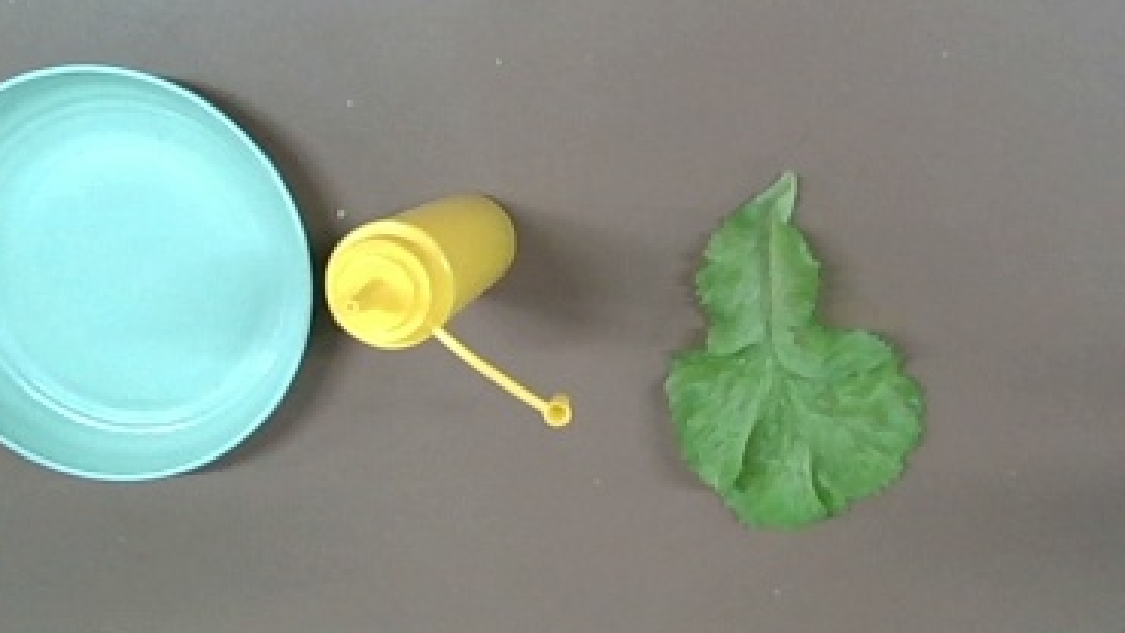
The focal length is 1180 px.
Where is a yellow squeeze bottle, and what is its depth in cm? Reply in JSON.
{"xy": [421, 263], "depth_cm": 42.0}
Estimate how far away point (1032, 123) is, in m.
0.549
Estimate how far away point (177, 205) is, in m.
0.560
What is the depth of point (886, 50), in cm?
54.5
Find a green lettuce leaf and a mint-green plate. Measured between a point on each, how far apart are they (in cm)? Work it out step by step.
Green lettuce leaf: pixel (798, 412), depth ≈ 56.5 cm
Mint-green plate: pixel (101, 244), depth ≈ 56.5 cm
Offset in the image plane ≈ 34.5 cm
Depth offset = 56.5 - 56.5 = 0.0 cm
Total distance = √(offset in the image plane² + depth offset²) = √(34.5² + 0.0²) = 34.5 cm
